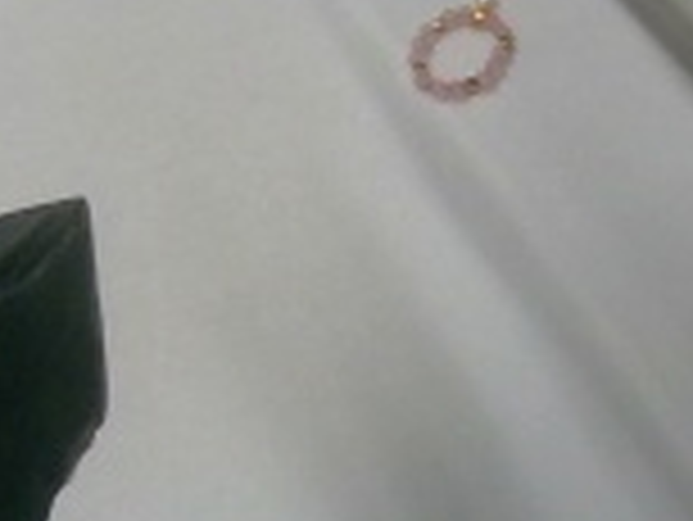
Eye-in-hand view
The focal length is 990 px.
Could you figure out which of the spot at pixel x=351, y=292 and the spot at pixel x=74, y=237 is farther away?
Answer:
The spot at pixel x=351, y=292
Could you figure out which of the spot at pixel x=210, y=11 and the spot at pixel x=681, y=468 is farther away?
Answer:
The spot at pixel x=210, y=11
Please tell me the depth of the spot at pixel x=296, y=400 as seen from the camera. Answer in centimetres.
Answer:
About 20.9 cm
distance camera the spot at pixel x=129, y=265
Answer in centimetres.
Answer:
About 22.8 cm
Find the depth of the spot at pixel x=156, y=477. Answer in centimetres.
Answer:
About 20.6 cm
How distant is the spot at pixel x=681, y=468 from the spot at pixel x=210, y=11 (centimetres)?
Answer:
About 16.2 cm
